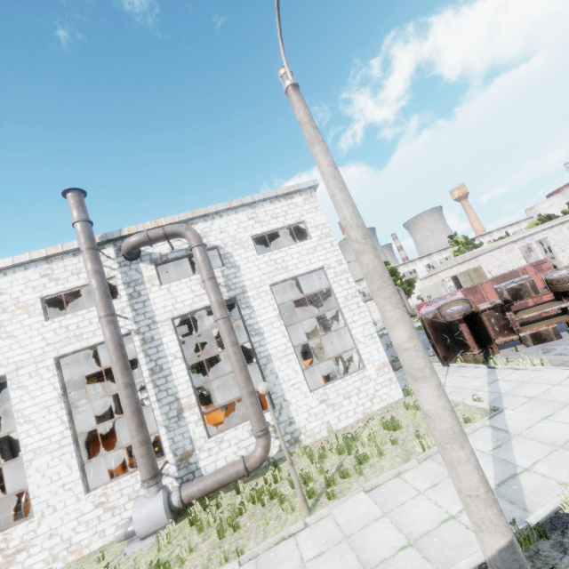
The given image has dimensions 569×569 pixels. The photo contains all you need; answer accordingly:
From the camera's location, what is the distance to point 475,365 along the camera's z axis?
13047mm

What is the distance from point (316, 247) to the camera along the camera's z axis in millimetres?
14016

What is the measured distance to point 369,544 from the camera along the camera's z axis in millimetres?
5711

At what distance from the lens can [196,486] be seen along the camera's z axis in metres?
9.78

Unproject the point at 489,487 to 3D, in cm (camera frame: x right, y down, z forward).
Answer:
(279, 276, 387)

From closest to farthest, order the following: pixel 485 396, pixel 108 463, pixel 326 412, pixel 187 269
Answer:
pixel 485 396 < pixel 326 412 < pixel 108 463 < pixel 187 269

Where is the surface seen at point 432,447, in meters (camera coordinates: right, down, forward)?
(4.21, 4.64, 8.09)

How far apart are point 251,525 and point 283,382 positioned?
5099 mm

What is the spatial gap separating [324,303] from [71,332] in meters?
12.9

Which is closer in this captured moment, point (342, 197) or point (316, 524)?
point (342, 197)

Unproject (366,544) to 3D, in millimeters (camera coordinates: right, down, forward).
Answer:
(1658, 5242, 5734)

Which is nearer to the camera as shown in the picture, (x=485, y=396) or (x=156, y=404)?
(x=485, y=396)

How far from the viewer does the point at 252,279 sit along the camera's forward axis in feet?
43.0

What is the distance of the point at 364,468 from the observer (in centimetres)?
841

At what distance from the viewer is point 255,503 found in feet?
28.9

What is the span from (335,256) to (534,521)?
35.7ft

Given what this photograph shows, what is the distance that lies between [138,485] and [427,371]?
1163 centimetres

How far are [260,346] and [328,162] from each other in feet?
30.1

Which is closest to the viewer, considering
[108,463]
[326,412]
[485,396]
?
[485,396]

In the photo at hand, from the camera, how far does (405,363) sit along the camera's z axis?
4.29 meters

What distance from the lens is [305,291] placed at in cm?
2083

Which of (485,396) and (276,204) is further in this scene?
(276,204)

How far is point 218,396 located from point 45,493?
18.2m
